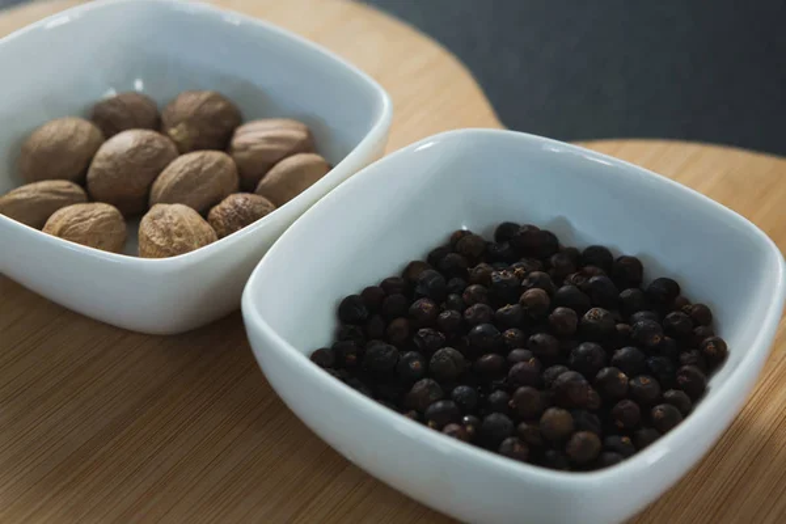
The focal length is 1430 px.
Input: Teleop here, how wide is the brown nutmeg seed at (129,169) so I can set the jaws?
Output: I'd say 0.6 inches.
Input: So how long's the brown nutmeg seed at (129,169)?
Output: Around 0.9 inches long.
